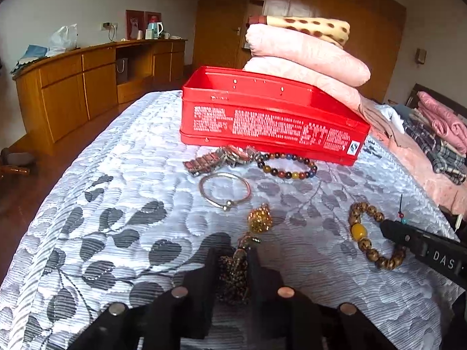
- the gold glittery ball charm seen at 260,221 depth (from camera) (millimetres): 155
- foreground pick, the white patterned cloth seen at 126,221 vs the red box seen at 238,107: white patterned cloth
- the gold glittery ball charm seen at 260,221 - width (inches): 0.8
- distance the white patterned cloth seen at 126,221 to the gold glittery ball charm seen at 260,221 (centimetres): 10.2
